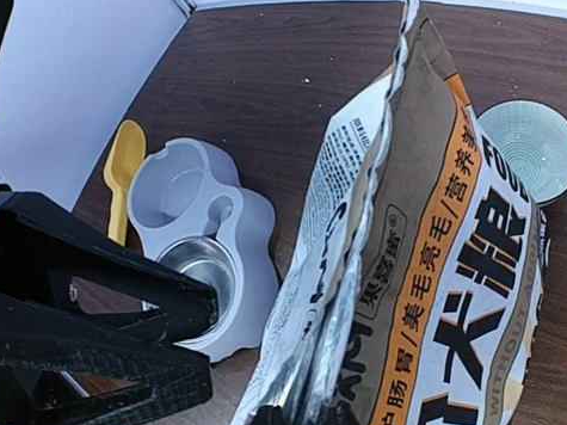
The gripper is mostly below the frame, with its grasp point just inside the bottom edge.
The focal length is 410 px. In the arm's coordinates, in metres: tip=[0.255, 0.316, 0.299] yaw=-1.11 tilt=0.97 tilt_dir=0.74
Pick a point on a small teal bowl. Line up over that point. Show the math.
Small teal bowl: at (540, 145)
Where the gripper would land: (305, 421)
Gap right in the image ≈ 0.150 m
Gap up in the image ≈ 0.217 m
Image right, in the arm's axes = (cos(yaw), sin(yaw)) = (cos(-1.11), sin(-1.11)) = (0.445, -0.896)
Image up, in the arm's axes = (-sin(yaw), cos(yaw)) = (0.896, 0.445)
Move = gap right × image right + gap up × image up = 0.150 × (0.445, -0.896) + 0.217 × (0.896, 0.445) = (0.261, -0.038) m
Goal = tip + move = (0.255, 0.316) + (0.261, -0.038) = (0.516, 0.278) m
Distance to move = √(0.261² + (-0.038)²) = 0.264 m
Lined up before moving (within 0.02 m)? 0.264 ≥ 0.02, so no
